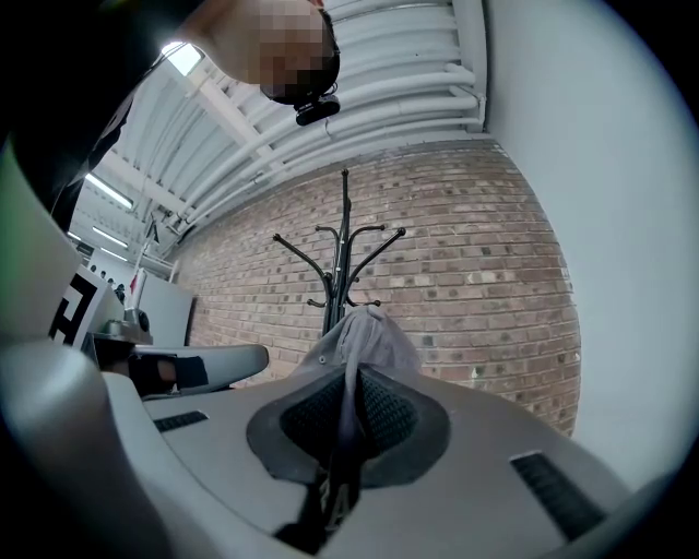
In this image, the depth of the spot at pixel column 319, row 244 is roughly 89 cm.
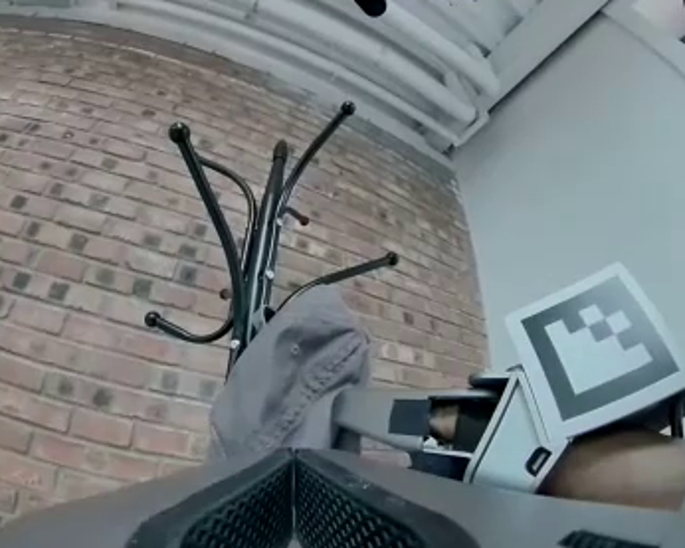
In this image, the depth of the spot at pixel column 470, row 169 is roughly 150 cm.
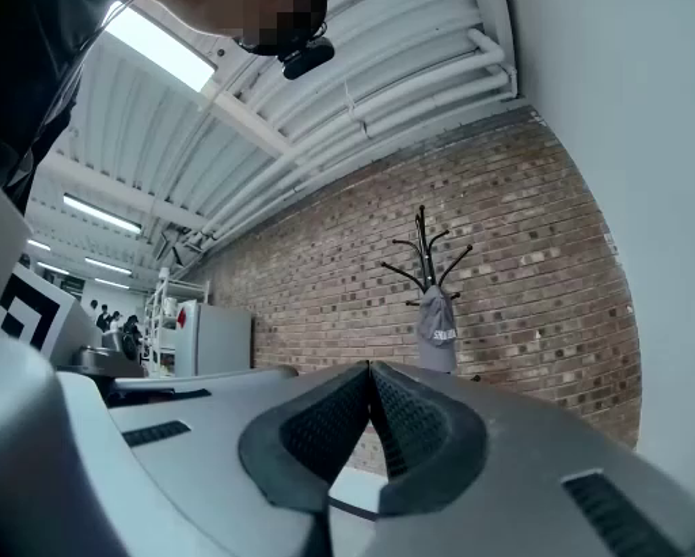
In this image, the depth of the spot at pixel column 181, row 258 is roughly 319 cm.
